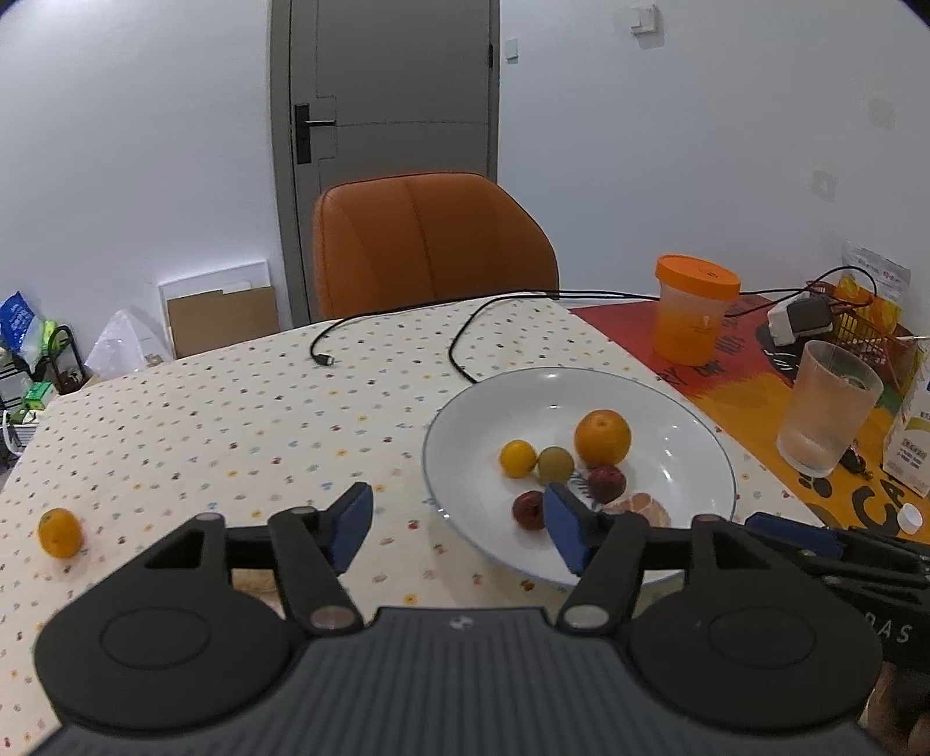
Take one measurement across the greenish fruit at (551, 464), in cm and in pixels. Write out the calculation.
Real size ≈ 2.5 cm
Edges: (537, 466), (574, 462)
Apparent size = √((574 - 537)² + (466 - 462)²) = 37 px
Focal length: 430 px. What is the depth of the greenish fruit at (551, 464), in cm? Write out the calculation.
Depth = focal length · real size / apparent size = 430 · 2.5 / 37 = 29.1 cm
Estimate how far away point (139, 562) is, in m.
0.061
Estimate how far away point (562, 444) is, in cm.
32.2
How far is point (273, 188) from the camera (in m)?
1.382
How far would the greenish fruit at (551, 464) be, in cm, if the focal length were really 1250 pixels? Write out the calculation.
Depth = focal length · real size / apparent size = 1250 · 2.5 / 37 = 84.5 cm
